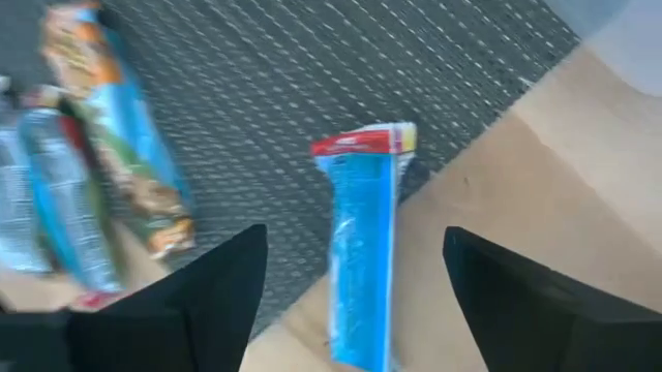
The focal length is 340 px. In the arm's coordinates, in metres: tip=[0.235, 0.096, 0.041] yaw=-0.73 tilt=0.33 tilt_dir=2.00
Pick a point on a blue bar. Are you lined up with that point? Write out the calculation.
Blue bar: at (362, 248)
Spot straight below the gripper: (362, 242)
Error right in the image ≈ 0.001 m
Error up in the image ≈ -0.002 m
Image right, in the arm's axes = (cos(yaw), sin(yaw)) = (cos(-0.73), sin(-0.73)) = (0.745, -0.667)
Image up, in the arm's axes = (-sin(yaw), cos(yaw)) = (0.667, 0.745)
Move = error right · image right + error up · image up = 0.001 · (0.745, -0.667) + (-0.002) · (0.667, 0.745) = (-0.001, -0.002) m
Target = tip + move = (0.235, 0.096) + (-0.001, -0.002) = (0.234, 0.094) m
Length of the move = √((-0.001)² + (-0.002)²) = 0.002 m
Lined up (within 0.02 m)? 0.002 < 0.02, so yes
